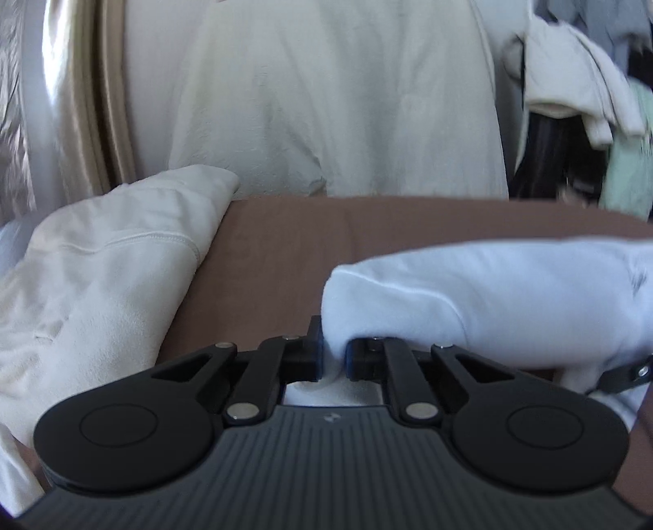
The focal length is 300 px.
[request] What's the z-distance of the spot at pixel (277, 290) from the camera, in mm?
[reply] About 298 millimeters.
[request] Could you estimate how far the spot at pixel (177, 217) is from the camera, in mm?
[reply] 337 millimeters, roughly.
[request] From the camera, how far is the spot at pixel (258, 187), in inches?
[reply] About 26.4 inches from the camera.
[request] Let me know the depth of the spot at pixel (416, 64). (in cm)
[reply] I'd estimate 56.7 centimeters.
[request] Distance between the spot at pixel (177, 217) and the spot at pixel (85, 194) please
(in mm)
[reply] About 706 millimeters apart.
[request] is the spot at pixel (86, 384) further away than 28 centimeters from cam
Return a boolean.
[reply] False
